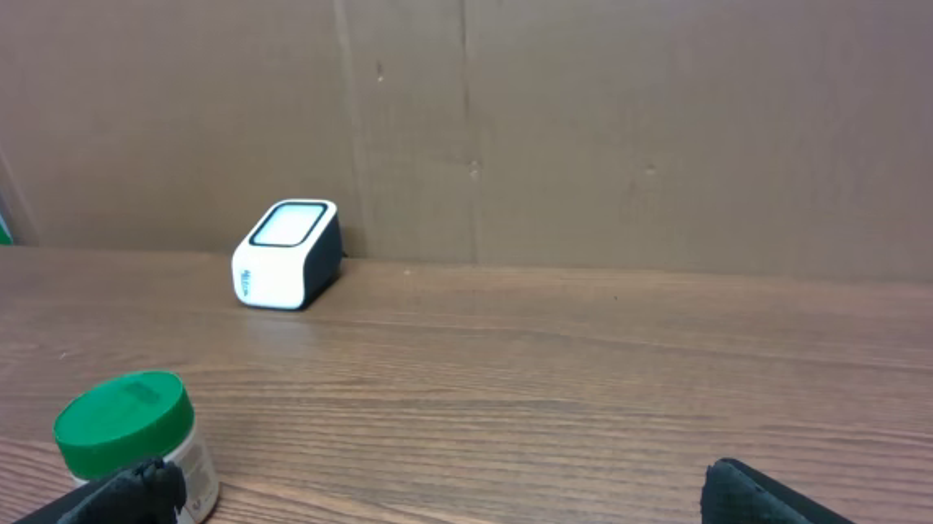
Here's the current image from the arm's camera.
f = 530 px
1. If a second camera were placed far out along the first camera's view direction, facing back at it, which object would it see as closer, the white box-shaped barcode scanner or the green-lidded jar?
the white box-shaped barcode scanner
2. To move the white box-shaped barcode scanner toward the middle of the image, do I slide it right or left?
right
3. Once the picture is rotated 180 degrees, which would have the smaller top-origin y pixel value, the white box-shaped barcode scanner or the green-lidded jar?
the green-lidded jar
